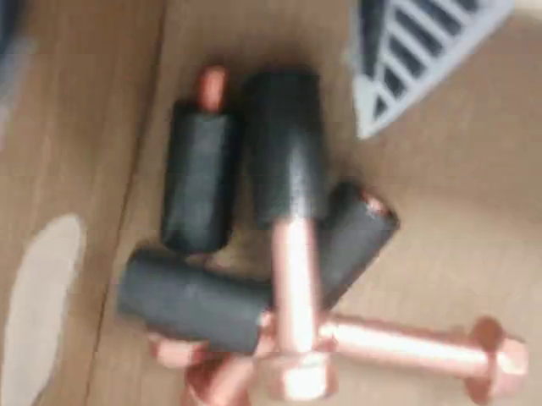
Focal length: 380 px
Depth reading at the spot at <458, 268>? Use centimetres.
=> Around 14.2 cm
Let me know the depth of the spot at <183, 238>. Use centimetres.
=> Around 12.4 cm
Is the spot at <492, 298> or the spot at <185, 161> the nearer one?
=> The spot at <185, 161>
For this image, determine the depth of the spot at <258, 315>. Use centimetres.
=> Around 10.5 cm
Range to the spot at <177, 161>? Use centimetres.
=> Around 12.3 cm
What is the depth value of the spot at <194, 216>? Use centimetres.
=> Around 12.3 cm
